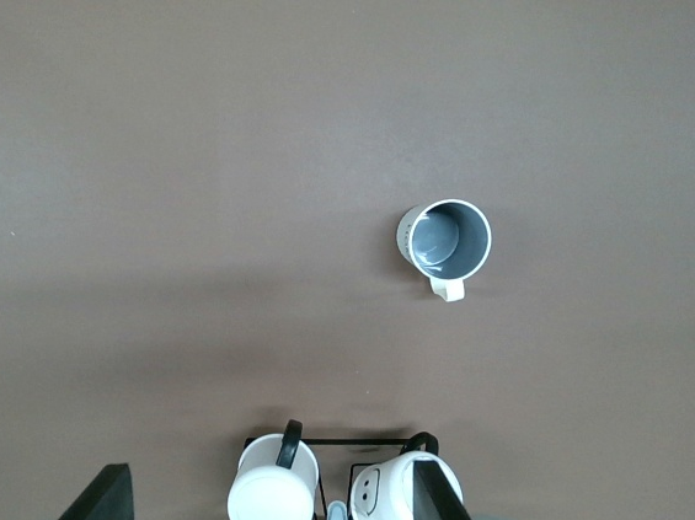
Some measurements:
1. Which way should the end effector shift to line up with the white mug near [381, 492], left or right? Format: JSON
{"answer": "right"}
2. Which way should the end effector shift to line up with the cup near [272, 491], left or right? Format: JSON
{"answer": "left"}
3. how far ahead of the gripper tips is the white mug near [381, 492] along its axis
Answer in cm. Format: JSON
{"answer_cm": 30.8}
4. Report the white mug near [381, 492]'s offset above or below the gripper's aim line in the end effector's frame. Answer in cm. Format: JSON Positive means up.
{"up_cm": -18.0}
